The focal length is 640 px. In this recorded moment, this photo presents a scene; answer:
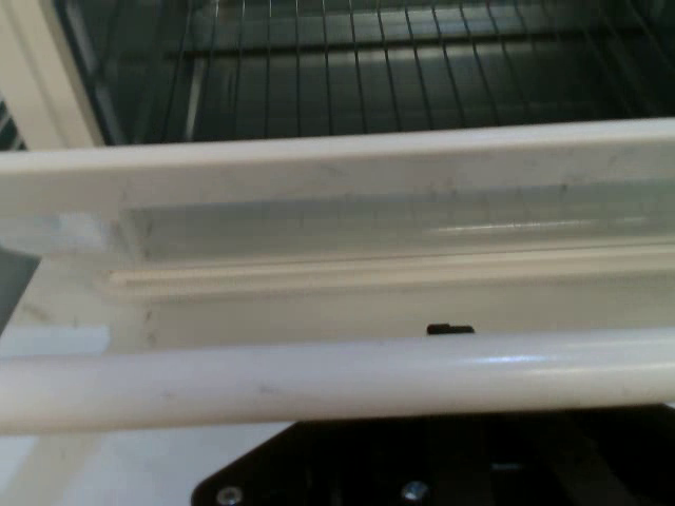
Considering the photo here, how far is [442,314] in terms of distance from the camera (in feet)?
1.36

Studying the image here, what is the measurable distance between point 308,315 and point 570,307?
17.0 cm

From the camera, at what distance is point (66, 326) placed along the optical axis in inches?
16.63

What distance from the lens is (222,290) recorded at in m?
0.43

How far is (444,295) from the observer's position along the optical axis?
42.5 cm

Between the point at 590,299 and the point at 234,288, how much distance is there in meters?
0.23

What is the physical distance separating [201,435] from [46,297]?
16.0 centimetres

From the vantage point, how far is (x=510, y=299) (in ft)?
1.38

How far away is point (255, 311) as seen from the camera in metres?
0.42

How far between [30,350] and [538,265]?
333 millimetres

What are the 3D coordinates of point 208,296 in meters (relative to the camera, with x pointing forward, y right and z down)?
(0.431, -0.088, 0.030)

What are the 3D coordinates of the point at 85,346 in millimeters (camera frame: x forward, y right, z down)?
(411, -161, 60)

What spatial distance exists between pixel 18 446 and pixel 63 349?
6.6 centimetres

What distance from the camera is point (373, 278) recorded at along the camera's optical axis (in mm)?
423

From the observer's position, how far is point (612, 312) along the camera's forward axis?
41.0 cm

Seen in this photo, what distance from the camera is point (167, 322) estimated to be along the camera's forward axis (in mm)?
421

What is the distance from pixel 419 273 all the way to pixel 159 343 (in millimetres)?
174

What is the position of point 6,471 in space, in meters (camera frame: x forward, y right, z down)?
(0.356, -0.183, 0.122)
